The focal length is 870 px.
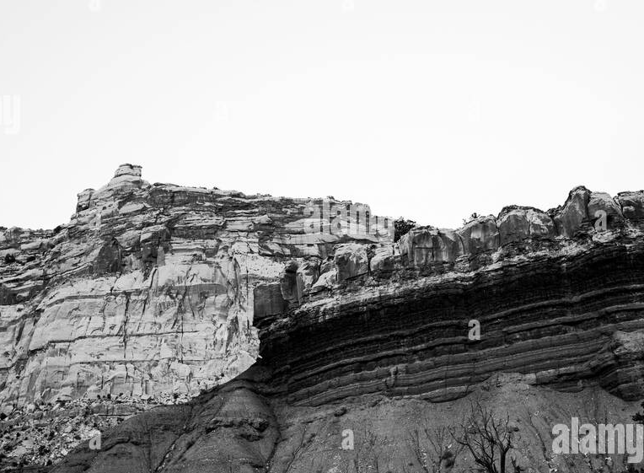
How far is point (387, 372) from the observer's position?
72.3 meters

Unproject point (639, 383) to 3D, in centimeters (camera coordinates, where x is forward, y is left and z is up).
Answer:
(6015, -2236, -1033)

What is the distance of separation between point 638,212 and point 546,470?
85.1 ft

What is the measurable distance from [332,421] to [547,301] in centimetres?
1980

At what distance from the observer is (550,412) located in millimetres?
60753

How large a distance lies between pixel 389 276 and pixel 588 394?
71.1 feet

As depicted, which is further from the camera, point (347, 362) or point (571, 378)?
point (347, 362)

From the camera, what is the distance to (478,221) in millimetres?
76609

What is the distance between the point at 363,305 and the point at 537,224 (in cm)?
1660

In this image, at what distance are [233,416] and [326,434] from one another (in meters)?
9.78

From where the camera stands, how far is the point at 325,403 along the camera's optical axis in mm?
73962

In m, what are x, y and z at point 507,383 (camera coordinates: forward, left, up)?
(65.49, -14.13, -11.20)

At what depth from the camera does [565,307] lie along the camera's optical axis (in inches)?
2647

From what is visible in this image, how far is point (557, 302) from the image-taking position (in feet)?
221

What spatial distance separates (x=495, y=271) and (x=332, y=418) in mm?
18059

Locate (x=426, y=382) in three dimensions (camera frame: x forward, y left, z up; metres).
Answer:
(69.96, -8.54, -11.86)

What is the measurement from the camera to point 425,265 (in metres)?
75.9

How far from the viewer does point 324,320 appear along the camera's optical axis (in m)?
78.4

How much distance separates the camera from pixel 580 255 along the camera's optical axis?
68187 mm
